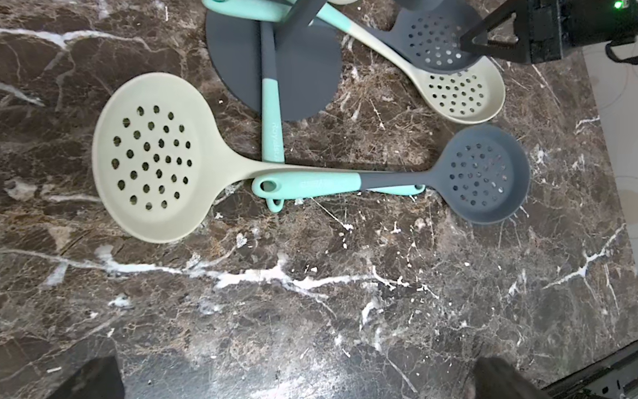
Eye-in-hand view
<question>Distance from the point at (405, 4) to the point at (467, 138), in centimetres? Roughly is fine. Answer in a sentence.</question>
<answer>Going straight from the point at (467, 138) to the point at (405, 4) covers 20 centimetres.</answer>
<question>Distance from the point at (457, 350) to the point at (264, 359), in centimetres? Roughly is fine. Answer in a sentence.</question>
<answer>Going straight from the point at (264, 359) to the point at (457, 350) covers 22 centimetres.</answer>
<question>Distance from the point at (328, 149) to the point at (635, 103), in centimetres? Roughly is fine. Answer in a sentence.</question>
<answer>Going straight from the point at (635, 103) to the point at (328, 149) covers 64 centimetres.</answer>
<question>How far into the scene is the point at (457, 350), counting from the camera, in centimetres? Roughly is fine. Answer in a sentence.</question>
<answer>The distance between the lens and the point at (457, 350) is 40 centimetres.</answer>
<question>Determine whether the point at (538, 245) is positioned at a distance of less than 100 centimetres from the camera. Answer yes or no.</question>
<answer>Yes.</answer>
